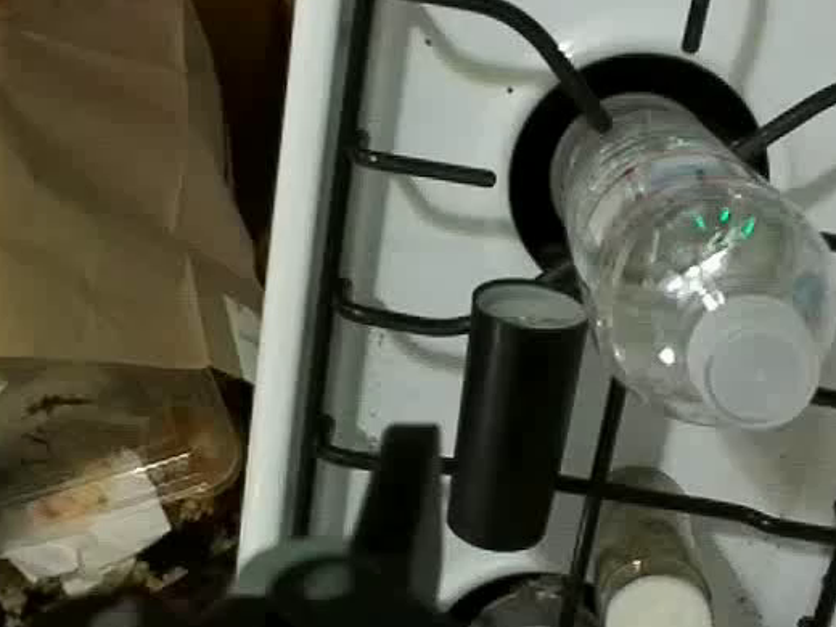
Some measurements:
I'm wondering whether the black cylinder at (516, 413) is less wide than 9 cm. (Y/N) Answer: Y
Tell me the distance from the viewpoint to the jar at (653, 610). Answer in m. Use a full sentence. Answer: The jar at (653, 610) lies at roughly 0.428 m from the camera.
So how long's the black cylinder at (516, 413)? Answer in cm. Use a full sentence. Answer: The object referred to as the black cylinder at (516, 413) is roughly 10.0 cm long.
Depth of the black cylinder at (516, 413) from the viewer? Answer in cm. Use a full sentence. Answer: The estimated depth of the black cylinder at (516, 413) from the camera is 40.6 cm.
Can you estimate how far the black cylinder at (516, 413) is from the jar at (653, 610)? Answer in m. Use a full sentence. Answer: Taking depth into account, the jar at (653, 610) and the black cylinder at (516, 413) are 0.091 m apart.
